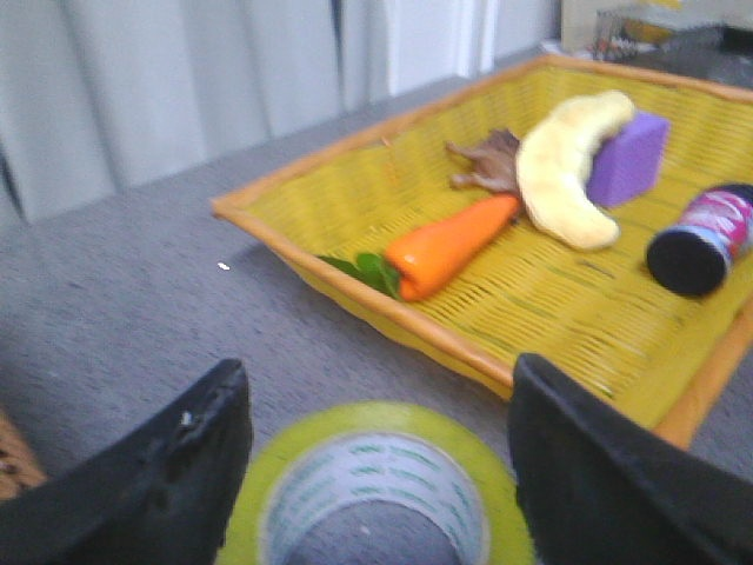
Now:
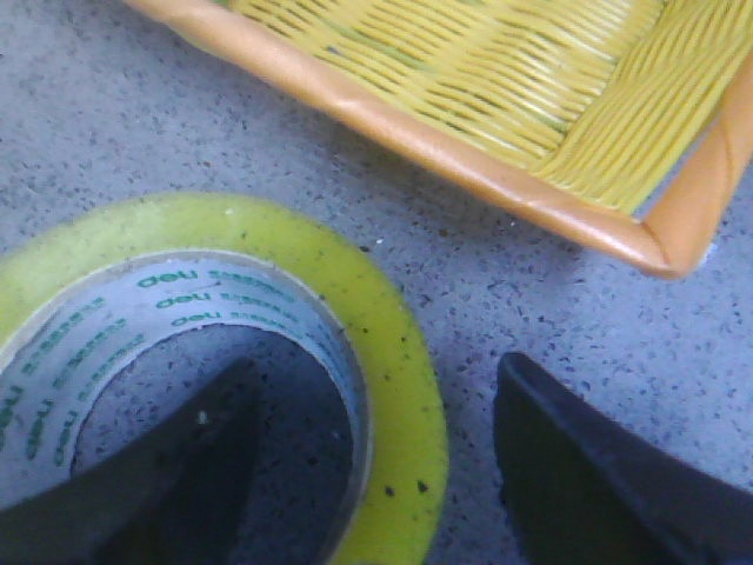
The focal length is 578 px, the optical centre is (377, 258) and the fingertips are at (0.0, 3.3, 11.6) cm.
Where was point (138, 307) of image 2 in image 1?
[343, 471]
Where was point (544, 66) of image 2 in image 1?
[598, 357]
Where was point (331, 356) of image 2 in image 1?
[457, 509]
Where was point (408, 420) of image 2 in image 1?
[510, 535]
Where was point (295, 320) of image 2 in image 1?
[435, 489]
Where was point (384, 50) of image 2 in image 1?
[490, 340]
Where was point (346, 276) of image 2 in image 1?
[472, 452]
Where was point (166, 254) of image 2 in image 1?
[370, 431]
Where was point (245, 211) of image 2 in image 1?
[414, 412]
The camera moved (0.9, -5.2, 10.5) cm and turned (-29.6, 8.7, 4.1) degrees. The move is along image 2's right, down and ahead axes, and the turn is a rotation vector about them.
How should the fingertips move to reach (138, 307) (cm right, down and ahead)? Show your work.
In image 1: (343, 471)
Lens distortion: small
Corrected for the turn = (343, 471) rotated by (29.6, -8.7, -4.1) degrees = (260, 168)
Shift in y = 168 − 307 = -139 px
Pixels from centre = 168 − 258 = -90 px
Depth = (focal length × move down − pixels from centre × move ahead) ÷ shift = (578 × (-5.2) − (-90) × 10.5) ÷ (-139) = (-3005.6 − (-945)) ÷ (-139) = -2060.6 ÷ (-139) = 14.8 cm
Right of the camera = (x − centre x) × depth ÷ focal length = (138 − 377) × 14.8 ÷ 578 = -6.1 cm
Down from the camera = (y − centre y) × depth ÷ focal length = (307 − 258) × 14.8 ÷ 578 = 1.3 cm
From the fingertips = (right, down, depth) − fingertips = (-6.1, 1.3, 14.8) − (0.0, 3.3, 11.6) = (-6.1, -2.0, 3.2) cm
Between the fingers? no
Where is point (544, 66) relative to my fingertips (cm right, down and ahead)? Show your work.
In image 1: (598, 357)
Lens distortion: small
Corrected for the turn = (598, 357) rotated by (29.6, -8.7, -4.1) degrees = (505, 38)
Shift in x = 505 − 544 = -39 px
Pixels from centre = 505 − 377 = 128 px
Depth = (focal length × move right − pixels from centre × move ahead) ÷ shift = (578 × 0.9 − 128 × 10.5) ÷ (-39) = (520.2 − 1344) ÷ (-39) = -823.8 ÷ (-39) = 21.1 cm
Right of the camera = (x − centre x) × depth ÷ focal length = (544 − 377) × 21.1 ÷ 578 = 6.1 cm
Down from the camera = (y − centre y) × depth ÷ focal length = (66 − 258) × 21.1 ÷ 578 = -7.0 cm
From the fingertips = (right, down, depth) − fingertips = (6.1, -7.0, 21.1) − (0.0, 3.3, 11.6) = (6.1, -10.3, 9.5) cm
Between the fingers? no
